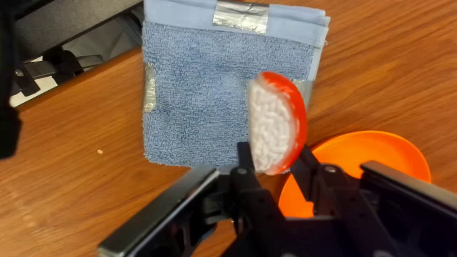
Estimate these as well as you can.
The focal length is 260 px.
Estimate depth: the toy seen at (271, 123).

Roughly 14.0 cm.

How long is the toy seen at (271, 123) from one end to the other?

Looks like 5.6 cm.

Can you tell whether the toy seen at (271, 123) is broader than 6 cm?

no

